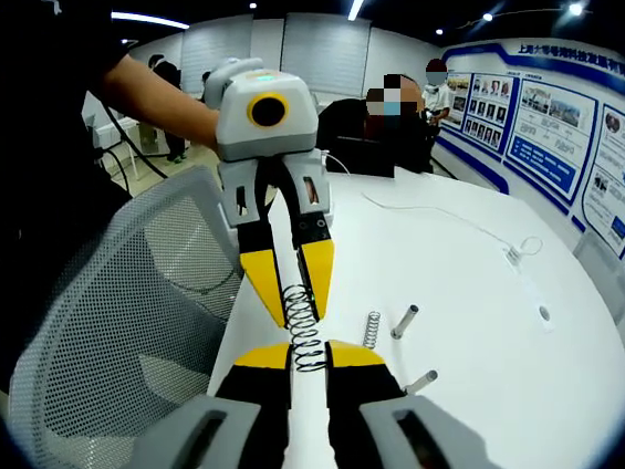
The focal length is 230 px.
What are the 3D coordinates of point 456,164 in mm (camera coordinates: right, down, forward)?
(2383, -1159, 3211)

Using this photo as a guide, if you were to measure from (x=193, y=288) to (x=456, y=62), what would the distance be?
480.6 cm

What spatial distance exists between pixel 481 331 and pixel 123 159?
4511 mm

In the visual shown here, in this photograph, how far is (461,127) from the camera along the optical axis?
293.4 centimetres

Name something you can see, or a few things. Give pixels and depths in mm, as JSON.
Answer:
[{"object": "standing pin", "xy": [404, 322], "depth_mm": 247}]

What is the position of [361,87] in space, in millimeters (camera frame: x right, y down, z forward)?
(968, -2894, 3888)

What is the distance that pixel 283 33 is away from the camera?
3278 millimetres

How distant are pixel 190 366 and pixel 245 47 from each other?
5.167 meters

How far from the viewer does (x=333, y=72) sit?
3.740 m

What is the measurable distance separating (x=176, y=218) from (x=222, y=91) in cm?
18.6

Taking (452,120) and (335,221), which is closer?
(335,221)

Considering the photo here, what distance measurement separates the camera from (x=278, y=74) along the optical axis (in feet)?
0.447

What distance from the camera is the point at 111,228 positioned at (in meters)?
0.179

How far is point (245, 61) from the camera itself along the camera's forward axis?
145mm

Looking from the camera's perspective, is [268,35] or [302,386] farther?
[268,35]

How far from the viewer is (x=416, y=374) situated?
8.75 inches

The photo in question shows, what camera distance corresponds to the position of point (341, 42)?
3.362 meters

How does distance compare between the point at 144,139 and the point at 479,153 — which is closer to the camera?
the point at 479,153
